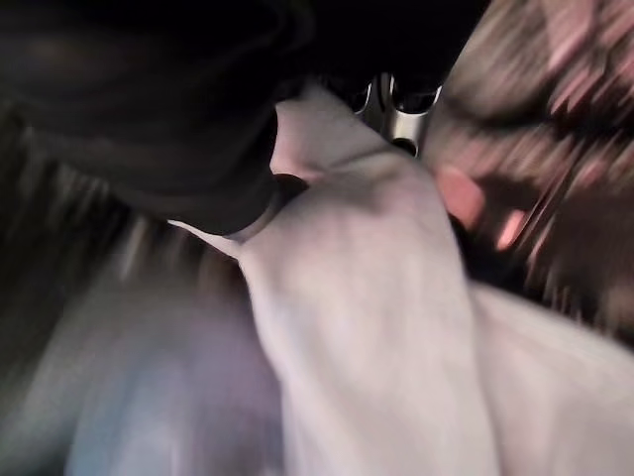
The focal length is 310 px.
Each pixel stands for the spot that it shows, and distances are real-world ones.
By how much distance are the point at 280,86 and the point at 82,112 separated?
0.143 ft

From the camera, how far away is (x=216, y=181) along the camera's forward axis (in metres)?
0.070

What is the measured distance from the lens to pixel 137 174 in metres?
0.061

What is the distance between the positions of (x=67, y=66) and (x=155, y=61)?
1.1 centimetres

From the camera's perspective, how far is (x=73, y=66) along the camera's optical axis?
40 millimetres

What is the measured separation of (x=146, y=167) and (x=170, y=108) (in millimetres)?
15

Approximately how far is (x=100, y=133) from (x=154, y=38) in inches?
0.72

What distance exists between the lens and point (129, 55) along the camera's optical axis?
0.135 feet

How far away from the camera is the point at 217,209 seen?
7.9 cm

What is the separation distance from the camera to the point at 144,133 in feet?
0.172

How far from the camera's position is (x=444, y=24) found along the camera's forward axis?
0.256 ft

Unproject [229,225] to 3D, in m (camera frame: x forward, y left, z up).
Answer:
(0.083, 0.019, 0.007)

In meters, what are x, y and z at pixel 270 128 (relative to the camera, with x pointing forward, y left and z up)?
(0.069, 0.007, 0.027)

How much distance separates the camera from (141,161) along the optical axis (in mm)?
58

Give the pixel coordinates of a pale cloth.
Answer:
(368, 326)
